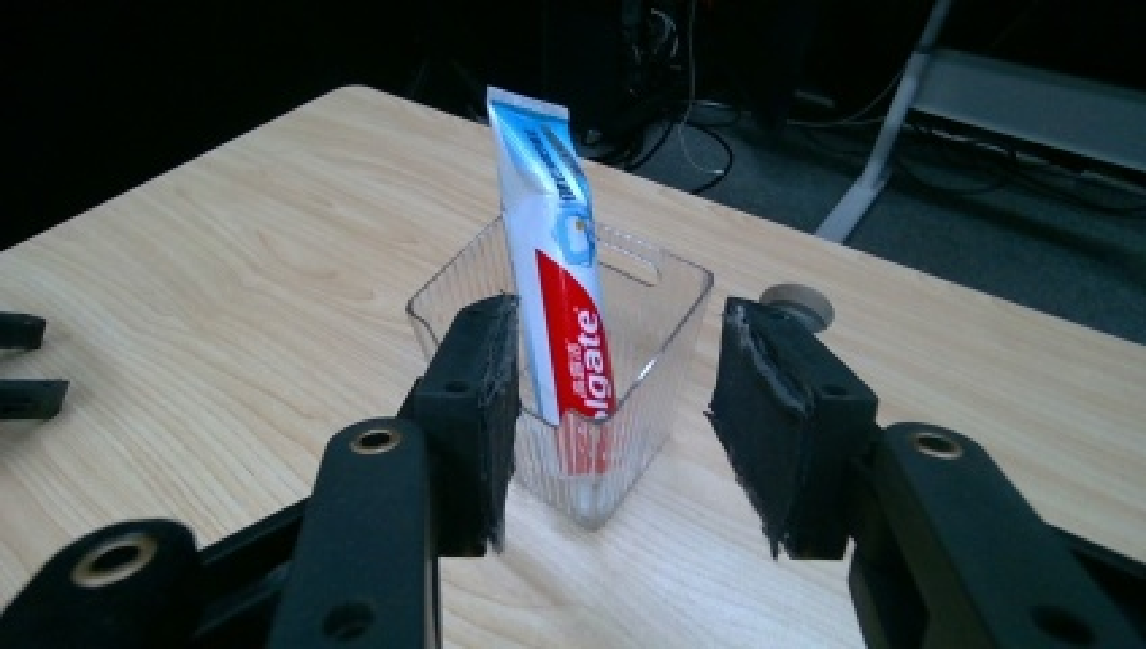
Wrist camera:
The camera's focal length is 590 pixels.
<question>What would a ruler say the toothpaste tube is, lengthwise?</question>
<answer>about 17.5 cm</answer>
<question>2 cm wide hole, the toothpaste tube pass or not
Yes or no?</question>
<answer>no</answer>
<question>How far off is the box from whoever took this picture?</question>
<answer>about 28.0 cm</answer>
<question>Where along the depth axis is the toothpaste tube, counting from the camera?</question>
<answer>about 26.4 cm</answer>
